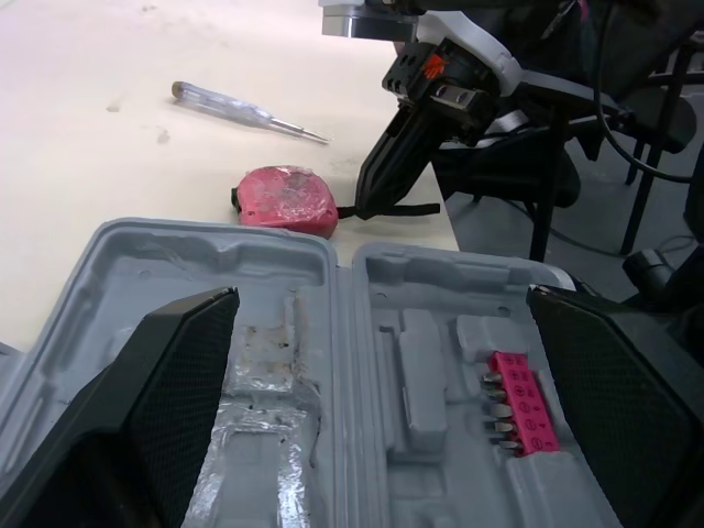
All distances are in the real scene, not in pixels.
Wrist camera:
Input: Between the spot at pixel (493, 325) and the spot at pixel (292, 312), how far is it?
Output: That's roughly 4.2 in.
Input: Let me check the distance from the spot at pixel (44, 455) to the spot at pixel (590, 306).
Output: Estimated: 3.5 in.
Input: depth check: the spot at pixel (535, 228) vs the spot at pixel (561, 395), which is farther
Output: The farther one is the spot at pixel (535, 228).
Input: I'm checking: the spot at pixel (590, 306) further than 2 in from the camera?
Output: Yes.
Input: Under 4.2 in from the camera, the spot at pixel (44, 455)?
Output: Yes.
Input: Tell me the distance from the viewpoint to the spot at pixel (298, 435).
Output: Looks like 7.2 in.
